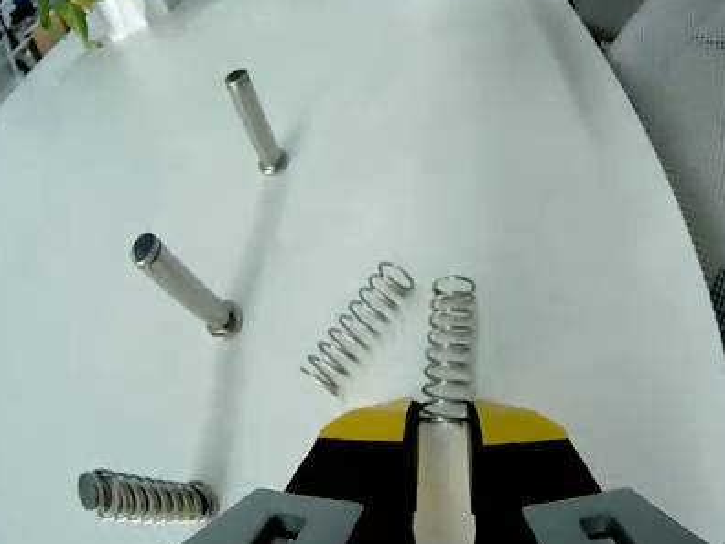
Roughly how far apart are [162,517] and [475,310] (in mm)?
138

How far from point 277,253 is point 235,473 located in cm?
9.5

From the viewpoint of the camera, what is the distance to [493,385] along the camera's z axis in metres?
0.126

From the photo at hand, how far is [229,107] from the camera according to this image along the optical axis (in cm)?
24.1

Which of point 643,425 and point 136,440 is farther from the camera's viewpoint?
point 136,440

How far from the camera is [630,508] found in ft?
0.158

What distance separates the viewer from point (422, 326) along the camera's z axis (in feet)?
0.467

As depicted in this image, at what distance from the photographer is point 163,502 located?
3.85 inches

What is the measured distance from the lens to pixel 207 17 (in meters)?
0.369

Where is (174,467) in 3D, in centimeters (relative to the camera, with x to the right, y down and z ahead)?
(-8.0, 8.0, 13.2)

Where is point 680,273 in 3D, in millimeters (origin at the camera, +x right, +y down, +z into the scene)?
(135, 4, 127)

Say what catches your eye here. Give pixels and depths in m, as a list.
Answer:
- spring [449,330]: 0.139 m

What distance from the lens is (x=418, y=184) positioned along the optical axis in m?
0.176

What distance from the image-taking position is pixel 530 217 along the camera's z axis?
0.156 m

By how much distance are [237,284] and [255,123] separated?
0.075 m

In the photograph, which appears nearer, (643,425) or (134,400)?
(643,425)

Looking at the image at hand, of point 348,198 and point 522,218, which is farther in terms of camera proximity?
point 348,198

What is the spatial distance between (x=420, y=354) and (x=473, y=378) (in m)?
0.021
